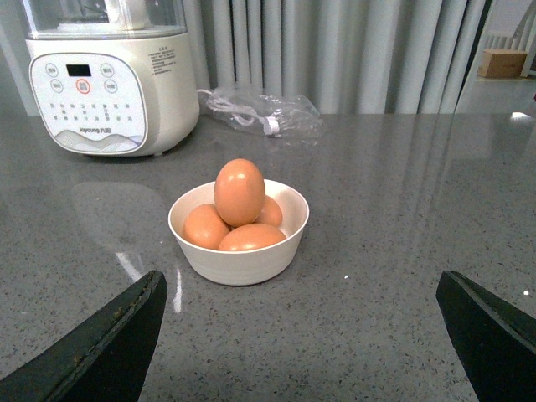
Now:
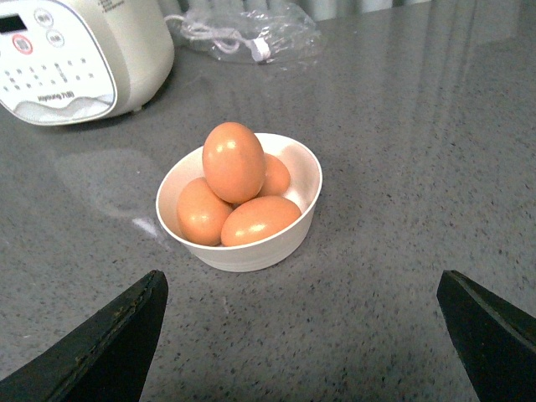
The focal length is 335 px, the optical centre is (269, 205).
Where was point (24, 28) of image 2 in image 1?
[89, 75]
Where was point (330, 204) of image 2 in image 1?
[313, 246]
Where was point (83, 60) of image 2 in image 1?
[127, 105]
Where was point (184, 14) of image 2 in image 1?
[212, 90]
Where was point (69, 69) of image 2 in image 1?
[114, 111]
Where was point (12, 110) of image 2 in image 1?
[54, 135]
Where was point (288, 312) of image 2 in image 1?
[265, 321]
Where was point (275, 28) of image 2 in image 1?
[285, 112]
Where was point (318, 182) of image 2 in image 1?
[305, 219]
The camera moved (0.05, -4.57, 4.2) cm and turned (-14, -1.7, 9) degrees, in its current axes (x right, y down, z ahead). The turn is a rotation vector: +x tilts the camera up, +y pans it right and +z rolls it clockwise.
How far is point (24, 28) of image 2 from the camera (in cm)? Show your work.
In image 1: (89, 75)
Lens distortion: small
Without the rotation = (89, 75) rotated by (14, 1.7, -9) degrees = (53, 7)
Disparity in x = 53 - 24 = 29 px
Pixels from centre = 53 - 269 = -216 px
Depth = (focal length * move right - pixels from centre * move ahead) / disparity = (335 * 0.05 - (-216) * 4.2) / 29 = (16.75 - (-907.2)) / 29 = 923.95 / 29 = 31.9 cm
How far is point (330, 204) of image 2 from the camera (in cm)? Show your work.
In image 1: (313, 246)
Lens distortion: small
Without the rotation = (313, 246) rotated by (14, 1.7, -9) degrees = (323, 156)
Disparity in y = 156 - 204 = -48 px
Pixels from centre = 156 - 205 = -49 px
Depth = (focal length * move down - pixels from centre * move ahead) / disparity = (335 * (-4.57) - (-49) * 4.2) / (-48) = (-1530.95 - (-205.8)) / (-48) = -1325.15 / (-48) = 27.6 cm
